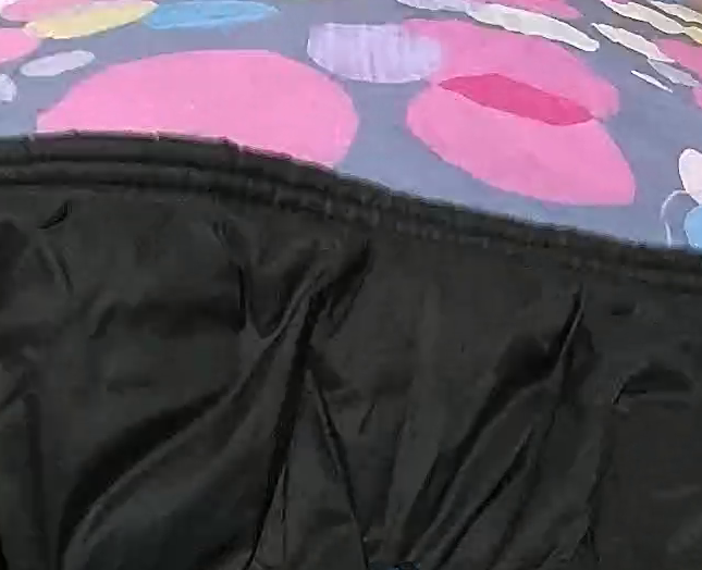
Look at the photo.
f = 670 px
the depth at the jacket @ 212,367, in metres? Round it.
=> 0.12 metres
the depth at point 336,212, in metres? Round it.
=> 0.16 metres
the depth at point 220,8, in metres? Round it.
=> 0.47 metres
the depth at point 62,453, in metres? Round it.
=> 0.11 metres
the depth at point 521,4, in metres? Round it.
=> 0.57 metres
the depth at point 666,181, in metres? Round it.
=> 0.32 metres
